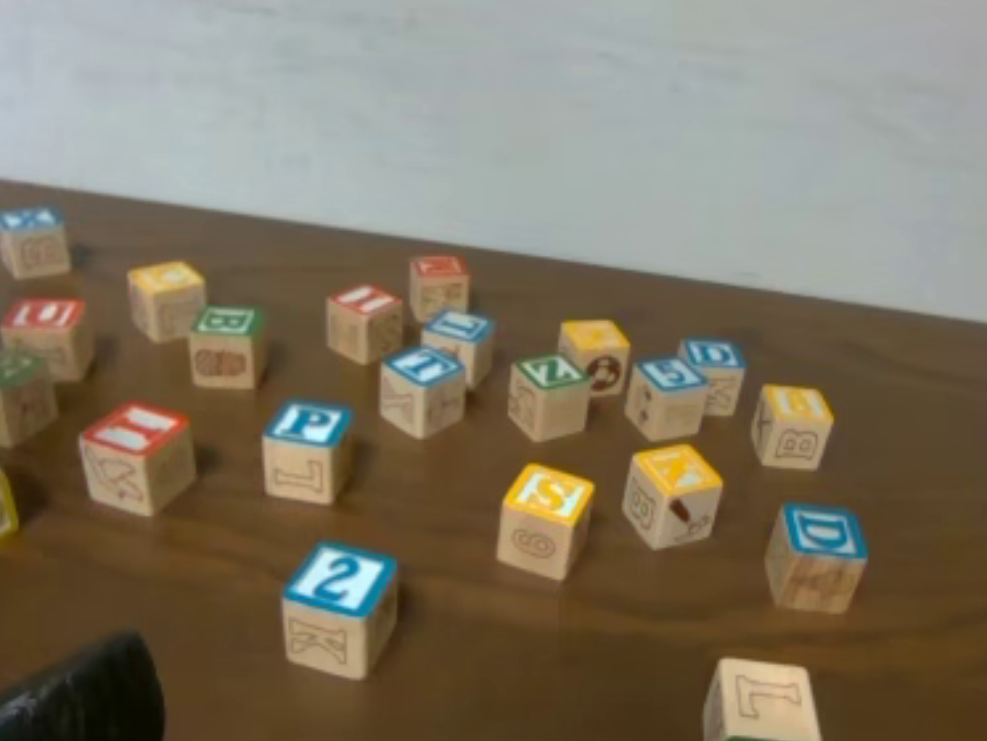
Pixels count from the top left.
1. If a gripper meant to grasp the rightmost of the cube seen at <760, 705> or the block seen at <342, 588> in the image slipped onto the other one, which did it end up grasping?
The block
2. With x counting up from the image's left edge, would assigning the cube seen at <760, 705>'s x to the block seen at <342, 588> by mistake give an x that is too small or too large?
Too large
